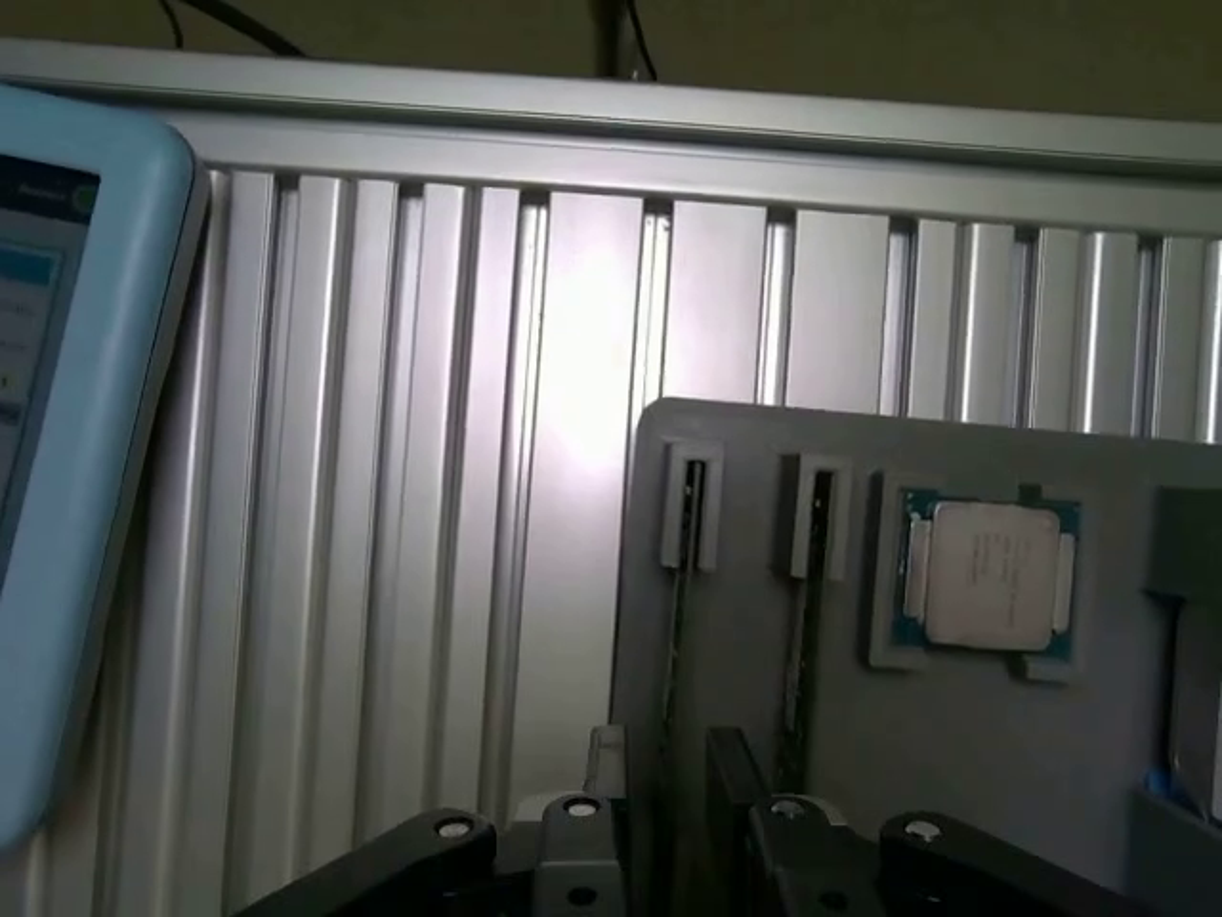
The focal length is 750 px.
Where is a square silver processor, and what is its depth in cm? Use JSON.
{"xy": [995, 553], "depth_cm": 21.7}
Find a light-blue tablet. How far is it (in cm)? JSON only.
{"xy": [104, 190], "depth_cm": 20.7}
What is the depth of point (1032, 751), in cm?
23.0
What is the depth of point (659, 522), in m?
0.233
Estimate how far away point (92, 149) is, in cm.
20.8
